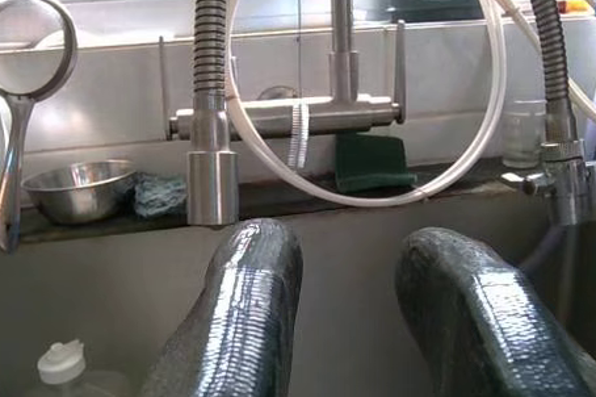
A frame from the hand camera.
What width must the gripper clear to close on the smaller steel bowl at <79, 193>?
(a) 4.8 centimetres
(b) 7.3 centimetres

b

